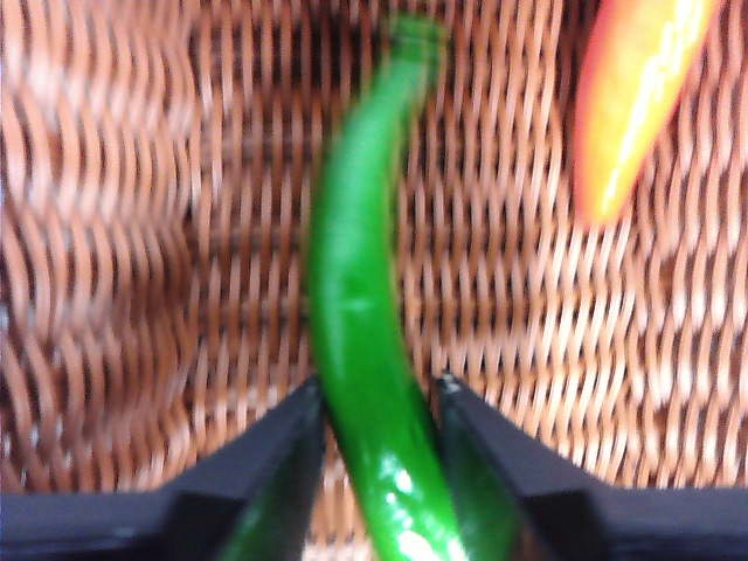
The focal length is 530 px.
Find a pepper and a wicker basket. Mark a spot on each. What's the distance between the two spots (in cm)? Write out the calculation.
Pepper: pixel (645, 41), depth ~ 13.1 cm
Wicker basket: pixel (167, 125), depth ~ 13.6 cm
Difference in the image plane ~ 12.1 cm
Depth difference = 13.6 - 13.1 = 0.5 cm
Total distance = sqrt(difference in the image plane**2 + depth difference**2) = sqrt(12.1**2 + 0.5**2) = 12.1 cm
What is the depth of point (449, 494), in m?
0.110
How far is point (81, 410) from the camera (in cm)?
11.0
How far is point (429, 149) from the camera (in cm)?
15.3
